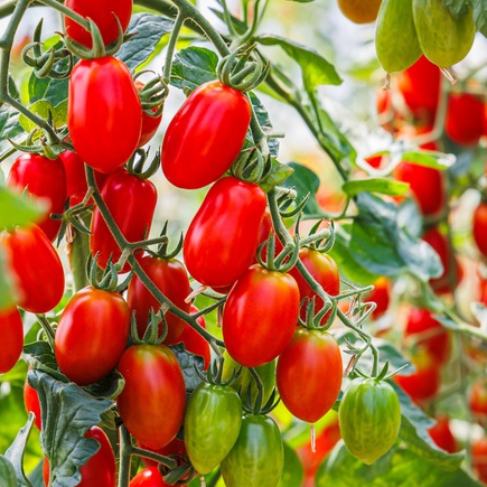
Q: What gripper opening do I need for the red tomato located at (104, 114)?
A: Around 2.5 cm
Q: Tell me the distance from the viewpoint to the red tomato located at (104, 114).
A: Around 47.2 cm
